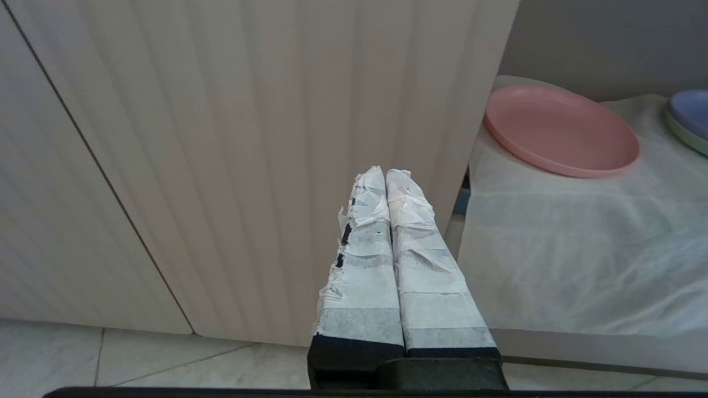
Depth of the ribbed door located at (249, 137) from the viewer?
That's 14.1in.
Give the depth of pixel (265, 69) relative to the camera.
About 12.2in.
In terms of distance from the camera, does pixel (490, 154) exceed pixel (83, 326)? Write 1 for yes and 0 for no.
0
Give me the range from the camera to pixel (540, 298).
Looks like 21.3in.
What's the distance to pixel (192, 226) from the camera position?
18.0in.
